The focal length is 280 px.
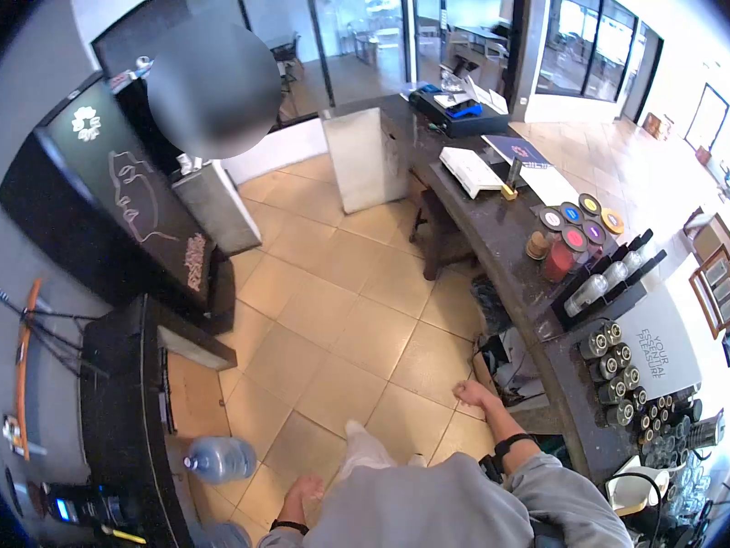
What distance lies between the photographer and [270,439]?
1.380 metres

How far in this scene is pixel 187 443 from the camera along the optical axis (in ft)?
3.190

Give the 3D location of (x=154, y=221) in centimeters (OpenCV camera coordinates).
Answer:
(-102.4, -25.9, 106.7)

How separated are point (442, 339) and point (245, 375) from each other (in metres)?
1.240

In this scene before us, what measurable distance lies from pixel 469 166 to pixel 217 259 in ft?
5.389

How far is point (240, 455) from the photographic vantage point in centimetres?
116.6

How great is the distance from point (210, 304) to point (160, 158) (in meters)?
0.997

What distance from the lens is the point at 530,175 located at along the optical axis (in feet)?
2.940

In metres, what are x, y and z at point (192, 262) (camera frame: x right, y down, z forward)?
(-0.982, -0.069, 1.391)

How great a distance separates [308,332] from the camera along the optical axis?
1.714 m

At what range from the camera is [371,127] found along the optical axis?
1.538 meters

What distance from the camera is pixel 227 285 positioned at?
1.818 metres

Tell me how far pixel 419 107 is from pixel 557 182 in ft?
2.639

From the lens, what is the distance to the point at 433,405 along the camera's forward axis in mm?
1421

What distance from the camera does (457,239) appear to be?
165.8 centimetres

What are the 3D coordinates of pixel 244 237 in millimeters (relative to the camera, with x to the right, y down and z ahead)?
(-899, -274, 1960)
